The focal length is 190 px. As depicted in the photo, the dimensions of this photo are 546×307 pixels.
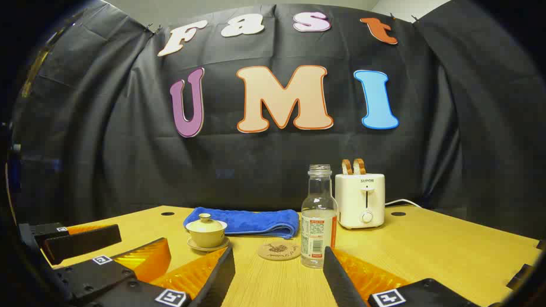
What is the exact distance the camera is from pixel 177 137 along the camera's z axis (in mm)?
774

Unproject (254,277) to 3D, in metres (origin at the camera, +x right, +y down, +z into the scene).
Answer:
(-0.035, 0.237, 0.256)

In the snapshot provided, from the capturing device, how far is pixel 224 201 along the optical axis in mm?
765

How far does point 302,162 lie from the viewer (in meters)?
0.723

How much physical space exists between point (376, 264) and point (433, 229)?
0.279m

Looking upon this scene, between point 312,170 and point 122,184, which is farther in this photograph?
point 122,184

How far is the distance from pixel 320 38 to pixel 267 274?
1040 millimetres

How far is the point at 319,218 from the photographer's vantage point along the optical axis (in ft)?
0.936

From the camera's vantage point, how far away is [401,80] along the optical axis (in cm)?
67.9

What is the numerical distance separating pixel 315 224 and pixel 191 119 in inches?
28.27

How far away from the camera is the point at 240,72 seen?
758mm

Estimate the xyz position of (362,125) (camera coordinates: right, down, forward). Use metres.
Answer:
(0.356, -0.136, 0.694)

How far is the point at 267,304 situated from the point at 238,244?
24.8 centimetres

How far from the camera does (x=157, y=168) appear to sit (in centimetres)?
78.4

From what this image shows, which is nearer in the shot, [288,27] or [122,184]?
[122,184]

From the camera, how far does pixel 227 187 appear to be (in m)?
0.760

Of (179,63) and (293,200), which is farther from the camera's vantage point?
(179,63)

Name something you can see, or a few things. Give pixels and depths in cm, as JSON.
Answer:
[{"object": "white toaster", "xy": [359, 200], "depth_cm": 46.5}]
